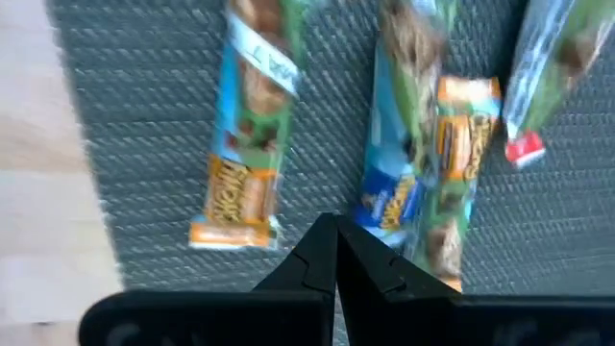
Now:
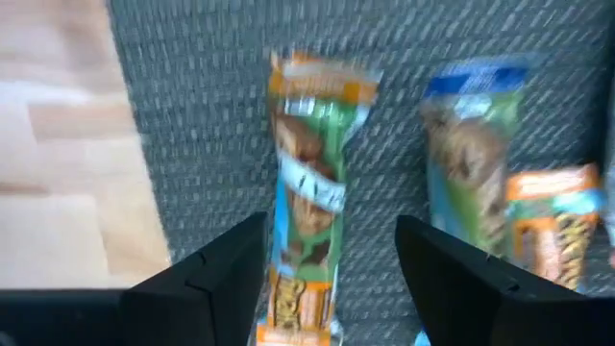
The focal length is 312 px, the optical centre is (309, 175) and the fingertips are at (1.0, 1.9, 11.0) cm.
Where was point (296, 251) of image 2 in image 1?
[244, 132]
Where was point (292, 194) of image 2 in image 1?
[244, 64]
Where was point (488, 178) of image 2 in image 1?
[428, 70]
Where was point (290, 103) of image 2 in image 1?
out of view
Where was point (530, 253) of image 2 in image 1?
[448, 146]
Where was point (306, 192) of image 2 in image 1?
[259, 63]
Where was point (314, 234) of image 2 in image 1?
[264, 113]
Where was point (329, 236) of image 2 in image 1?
[278, 120]
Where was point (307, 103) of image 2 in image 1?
out of view
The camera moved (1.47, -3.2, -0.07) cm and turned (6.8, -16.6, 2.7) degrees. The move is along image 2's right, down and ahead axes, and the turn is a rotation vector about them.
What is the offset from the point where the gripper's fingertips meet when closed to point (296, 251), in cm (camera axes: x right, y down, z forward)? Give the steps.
Same point in image 1: (244, 132)
Lens distortion: small
Without the rotation = (244, 132) rotated by (-6.8, 16.6, -2.7) degrees = (335, 171)
Parallax in y = 171 − 251 = -80 px
Pixels from centre = 171 − 175 = -4 px
Depth = (focal length × move down − pixels from centre × move ahead) / parallax = (312 × (-3.2) − (-4) × (-0.07)) / (-80) = (-998.4 − 0.28) / (-80) = -998.68 / (-80) = 12.5 cm
Right of the camera = (x − centre x) × depth / focal length = (296 − 309) × 12.5 / 312 = -0.5 cm
Down from the camera = (y − centre y) × depth / focal length = (251 − 175) × 12.5 / 312 = 3.0 cm
Offset = (right, down, depth) − fingertips = (-0.5, 3.0, 12.5) − (1.0, 1.9, 11.0) = (-1.5, 1.1, 1.5) cm
Between the fingers? maybe
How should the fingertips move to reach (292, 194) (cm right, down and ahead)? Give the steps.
Same point in image 1: (244, 64)
Lens distortion: small
Without the rotation = (244, 64) rotated by (-6.8, 16.6, -2.7) degrees = (332, 107)
Parallax in y = 107 − 194 = -87 px
Pixels from centre = 107 − 175 = -68 px
Depth = (focal length × move down − pixels from centre × move ahead) / parallax = (312 × (-3.2) − (-68) × (-0.07)) / (-87) = (-998.4 − 4.76) / (-87) = -1003.16 / (-87) = 11.5 cm
Right of the camera = (x − centre x) × depth / focal length = (292 − 309) × 11.5 / 312 = -0.6 cm
Down from the camera = (y − centre y) × depth / focal length = (194 − 175) × 11.5 / 312 = 0.7 cm
Offset = (right, down, depth) − fingertips = (-0.6, 0.7, 11.5) − (1.0, 1.9, 11.0) = (-1.6, -1.2, 0.5) cm
Between the fingers? maybe
